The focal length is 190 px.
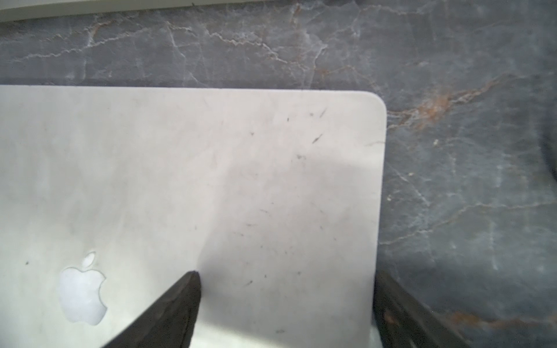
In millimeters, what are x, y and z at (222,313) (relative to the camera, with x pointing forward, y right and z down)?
(97, -28, 66)

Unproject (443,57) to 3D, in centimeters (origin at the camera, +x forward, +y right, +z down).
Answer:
(9.6, 8.1, -5.3)

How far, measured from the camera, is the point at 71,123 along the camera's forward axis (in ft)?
0.34

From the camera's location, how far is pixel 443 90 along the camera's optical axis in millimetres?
96

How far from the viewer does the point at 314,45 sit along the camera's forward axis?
0.336 ft

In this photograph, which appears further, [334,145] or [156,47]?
[156,47]

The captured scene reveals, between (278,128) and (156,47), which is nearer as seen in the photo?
(278,128)

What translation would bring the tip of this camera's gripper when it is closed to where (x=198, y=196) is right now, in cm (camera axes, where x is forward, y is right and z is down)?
(0.1, -4.0, -3.9)

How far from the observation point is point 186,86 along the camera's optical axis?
0.11 m

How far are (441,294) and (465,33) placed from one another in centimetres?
12.1

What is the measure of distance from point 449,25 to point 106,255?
20.8cm

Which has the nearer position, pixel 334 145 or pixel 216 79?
pixel 334 145

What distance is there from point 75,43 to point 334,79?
15.5 cm

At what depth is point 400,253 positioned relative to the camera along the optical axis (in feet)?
0.33

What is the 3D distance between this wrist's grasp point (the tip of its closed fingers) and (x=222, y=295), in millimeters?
29

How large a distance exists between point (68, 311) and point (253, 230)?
117 millimetres

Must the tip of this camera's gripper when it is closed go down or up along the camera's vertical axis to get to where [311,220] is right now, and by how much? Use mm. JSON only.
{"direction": "up", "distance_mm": 29}

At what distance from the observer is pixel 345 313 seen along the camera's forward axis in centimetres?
9.0

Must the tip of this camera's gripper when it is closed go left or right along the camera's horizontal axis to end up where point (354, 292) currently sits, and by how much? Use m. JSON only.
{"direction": "right", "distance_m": 0.034}

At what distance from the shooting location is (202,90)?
0.10 meters

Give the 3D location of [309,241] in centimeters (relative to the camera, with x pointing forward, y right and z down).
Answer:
(9.1, 1.4, 3.0)

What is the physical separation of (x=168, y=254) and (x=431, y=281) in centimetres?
13.4

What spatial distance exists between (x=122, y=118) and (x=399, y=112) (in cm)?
14.2

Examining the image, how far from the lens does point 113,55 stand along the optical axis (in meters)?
0.12

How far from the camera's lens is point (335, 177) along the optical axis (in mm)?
89
